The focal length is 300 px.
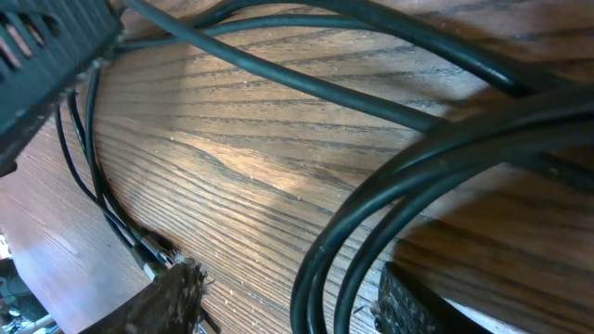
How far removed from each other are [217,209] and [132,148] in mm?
77

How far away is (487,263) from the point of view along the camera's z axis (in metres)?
0.081

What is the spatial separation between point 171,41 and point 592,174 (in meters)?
0.147

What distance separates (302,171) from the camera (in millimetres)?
109

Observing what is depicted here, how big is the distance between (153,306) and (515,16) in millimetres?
100

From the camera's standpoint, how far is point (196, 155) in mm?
145

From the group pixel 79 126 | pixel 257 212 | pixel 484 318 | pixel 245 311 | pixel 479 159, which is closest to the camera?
pixel 479 159

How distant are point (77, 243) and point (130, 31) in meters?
0.269

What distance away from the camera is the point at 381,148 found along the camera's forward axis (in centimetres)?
8.9

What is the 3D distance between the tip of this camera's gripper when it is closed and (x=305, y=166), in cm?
3.7

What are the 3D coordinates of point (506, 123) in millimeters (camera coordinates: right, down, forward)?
(44, -9, 61)

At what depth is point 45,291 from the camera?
0.527 meters

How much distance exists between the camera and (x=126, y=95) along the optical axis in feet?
0.550

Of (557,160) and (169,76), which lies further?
(169,76)

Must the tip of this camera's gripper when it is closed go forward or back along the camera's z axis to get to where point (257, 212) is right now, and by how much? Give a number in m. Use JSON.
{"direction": "forward", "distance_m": 0.036}

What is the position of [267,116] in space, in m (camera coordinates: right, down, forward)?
(-0.010, -0.018, 0.111)

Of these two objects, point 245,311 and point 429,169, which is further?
point 245,311

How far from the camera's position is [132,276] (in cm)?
24.4

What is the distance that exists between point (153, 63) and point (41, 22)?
2.34 inches

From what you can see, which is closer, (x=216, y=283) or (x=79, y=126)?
(x=216, y=283)

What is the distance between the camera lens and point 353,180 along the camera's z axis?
98 mm

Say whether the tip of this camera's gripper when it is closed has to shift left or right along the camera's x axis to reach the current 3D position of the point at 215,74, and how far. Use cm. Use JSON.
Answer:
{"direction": "left", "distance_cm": 3.2}

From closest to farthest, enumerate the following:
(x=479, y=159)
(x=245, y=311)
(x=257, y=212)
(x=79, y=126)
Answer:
(x=479, y=159), (x=257, y=212), (x=245, y=311), (x=79, y=126)

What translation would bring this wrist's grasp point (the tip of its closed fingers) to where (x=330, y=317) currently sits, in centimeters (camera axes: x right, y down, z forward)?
(1.5, 2.7, 2.6)

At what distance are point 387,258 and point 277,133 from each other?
0.057 meters

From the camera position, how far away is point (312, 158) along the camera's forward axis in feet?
0.345

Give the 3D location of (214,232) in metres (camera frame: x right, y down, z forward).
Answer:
(-0.041, 0.034, 0.155)
